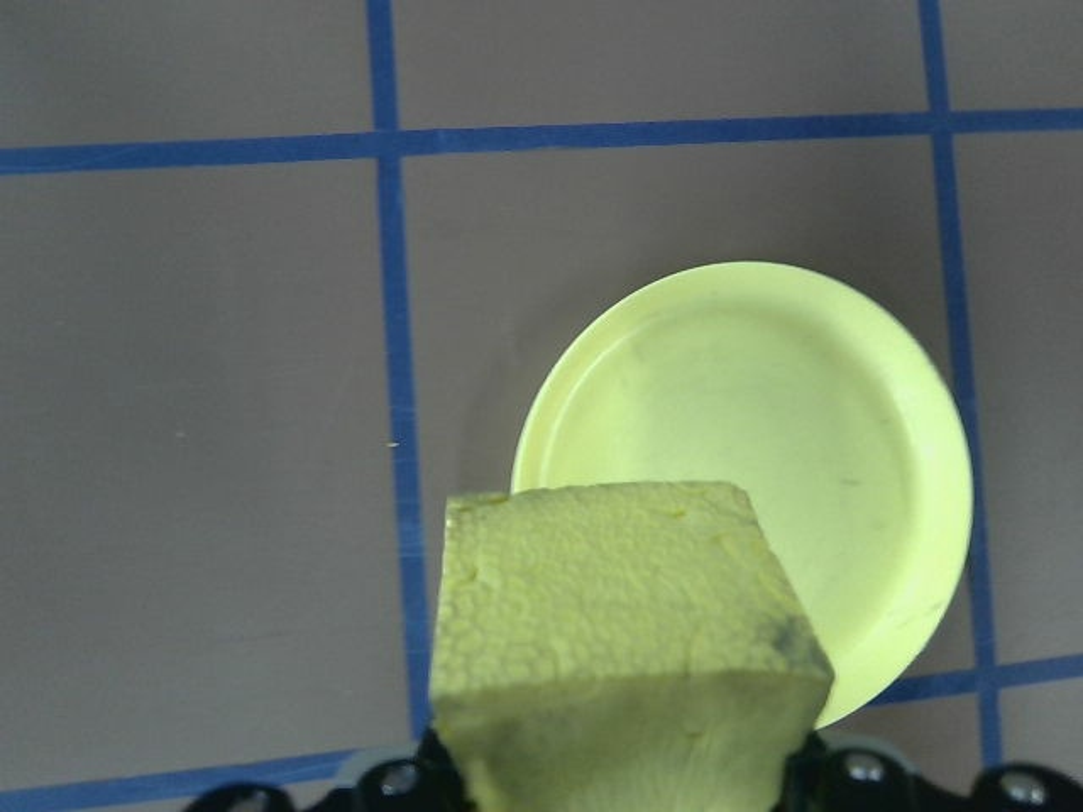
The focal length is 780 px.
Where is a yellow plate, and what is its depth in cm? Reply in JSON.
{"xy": [757, 376], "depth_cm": 31.8}
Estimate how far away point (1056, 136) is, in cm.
34.1
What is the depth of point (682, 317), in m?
0.31
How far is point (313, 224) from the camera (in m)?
0.30
